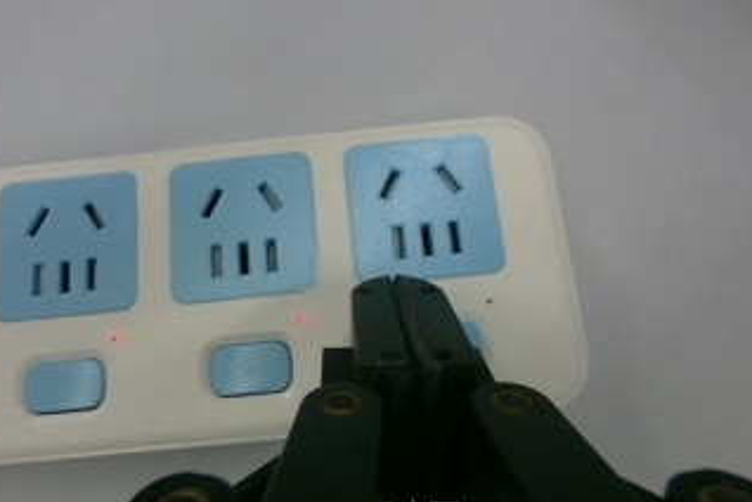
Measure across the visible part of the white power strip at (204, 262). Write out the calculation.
Real size ≈ 7.0 cm
Edges: (193, 150), (224, 442)
Size in the image = √((224 − 193)² + (442 − 150)²) = 294 px
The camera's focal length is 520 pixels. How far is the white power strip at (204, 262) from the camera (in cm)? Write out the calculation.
Distance = focal length × real size / size in the image = 520 × 7.0 / 294 = 12.4 cm
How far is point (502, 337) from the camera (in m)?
0.115
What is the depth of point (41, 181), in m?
0.125
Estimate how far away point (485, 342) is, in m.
0.115
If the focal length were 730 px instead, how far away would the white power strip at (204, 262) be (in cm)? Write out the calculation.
Distance = focal length × real size / size in the image = 730 × 7.0 / 294 = 17.4 cm
